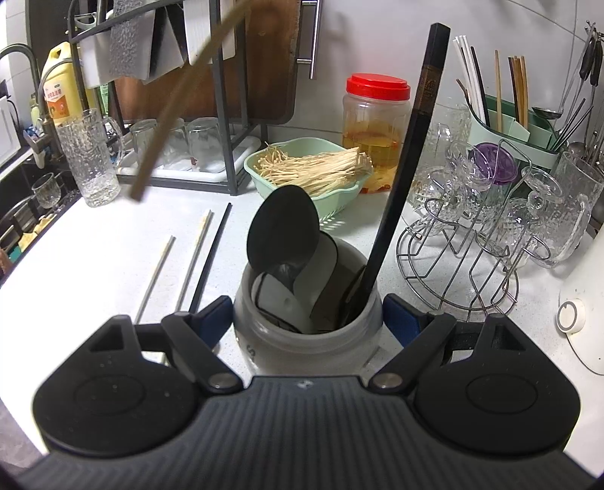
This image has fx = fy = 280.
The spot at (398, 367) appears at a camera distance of 61 mm.
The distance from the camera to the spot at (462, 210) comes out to 281 mm.
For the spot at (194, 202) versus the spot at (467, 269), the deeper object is the spot at (194, 202).
